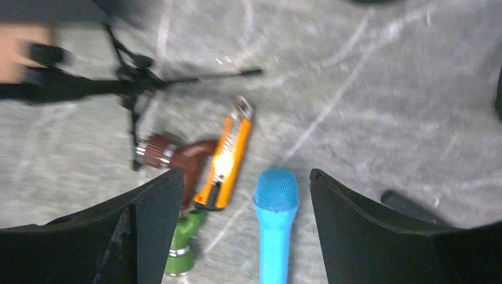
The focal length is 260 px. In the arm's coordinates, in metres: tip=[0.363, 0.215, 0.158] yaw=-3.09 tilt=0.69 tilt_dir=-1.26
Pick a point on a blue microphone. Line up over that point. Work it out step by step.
Blue microphone: pixel (276, 196)
Going straight down, the gripper lands at: (278, 132)
Error right in the image ≈ 0.005 m
Error up in the image ≈ -0.058 m
Image right, in the arm's axes = (cos(yaw), sin(yaw)) = (cos(-3.09), sin(-3.09)) = (-0.999, -0.052)
Image up, in the arm's axes = (-sin(yaw), cos(yaw)) = (0.052, -0.999)
Move = error right * image right + error up * image up = 0.005 * (-0.999, -0.052) + (-0.058) * (0.052, -0.999) = (-0.008, 0.058) m
Target = tip + move = (0.363, 0.215) + (-0.008, 0.058) = (0.355, 0.273) m
Length of the move = sqrt((-0.008)^2 + 0.058^2) = 0.059 m
Lined up to begin with (within 0.02 m)? 0.059 >= 0.02, so no
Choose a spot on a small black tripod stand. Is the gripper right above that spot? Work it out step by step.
Small black tripod stand: pixel (49, 86)
Going straight down, the gripper lands at: (278, 132)
Error right in the image ≈ -0.117 m
Error up in the image ≈ 0.050 m
Image right, in the arm's axes = (cos(yaw), sin(yaw)) = (cos(-3.09), sin(-3.09)) = (-0.999, -0.052)
Image up, in the arm's axes = (-sin(yaw), cos(yaw)) = (0.052, -0.999)
Move = error right * image right + error up * image up = -0.117 * (-0.999, -0.052) + 0.050 * (0.052, -0.999) = (0.119, -0.044) m
Target = tip + move = (0.363, 0.215) + (0.119, -0.044) = (0.482, 0.171) m
Length of the move = sqrt(0.119^2 + (-0.044)^2) = 0.127 m
Lined up (within 0.02 m)? 0.127 >= 0.02, so no
